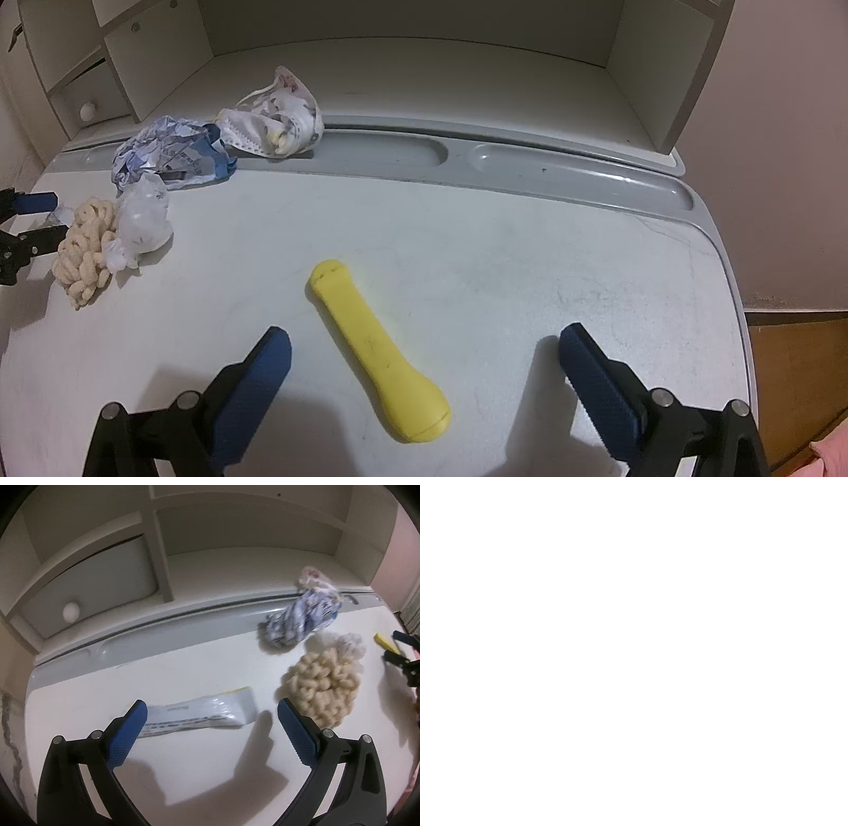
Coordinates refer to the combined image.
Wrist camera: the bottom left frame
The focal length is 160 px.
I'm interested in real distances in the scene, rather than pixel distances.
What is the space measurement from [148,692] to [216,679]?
0.196 feet

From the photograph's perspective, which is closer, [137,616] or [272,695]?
[272,695]

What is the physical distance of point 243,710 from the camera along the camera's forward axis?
4.70 inches

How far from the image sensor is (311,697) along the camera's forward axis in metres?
0.104

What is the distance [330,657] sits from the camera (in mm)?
108

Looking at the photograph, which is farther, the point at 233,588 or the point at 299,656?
the point at 233,588

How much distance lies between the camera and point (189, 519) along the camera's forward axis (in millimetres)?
204

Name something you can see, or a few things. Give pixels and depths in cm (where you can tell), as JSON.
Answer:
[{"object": "flat silver-white wrapper", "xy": [199, 713], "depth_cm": 11.9}, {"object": "round knob", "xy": [70, 612]}, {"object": "crumpled blue-white wrapper", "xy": [296, 621]}]

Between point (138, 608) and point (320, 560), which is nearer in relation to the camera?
point (138, 608)

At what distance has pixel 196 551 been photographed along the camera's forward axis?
25.5 cm

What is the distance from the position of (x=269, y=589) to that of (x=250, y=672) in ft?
0.394

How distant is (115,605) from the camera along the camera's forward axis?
0.176 metres

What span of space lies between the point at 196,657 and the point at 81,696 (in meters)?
0.129

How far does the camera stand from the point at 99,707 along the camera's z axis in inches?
4.72

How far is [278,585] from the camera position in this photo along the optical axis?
19.4 centimetres

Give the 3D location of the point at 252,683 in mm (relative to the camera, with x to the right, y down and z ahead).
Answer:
(35, 24, 130)

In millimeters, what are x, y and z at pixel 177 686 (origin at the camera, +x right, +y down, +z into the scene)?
(-27, 26, 130)

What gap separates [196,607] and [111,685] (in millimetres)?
121
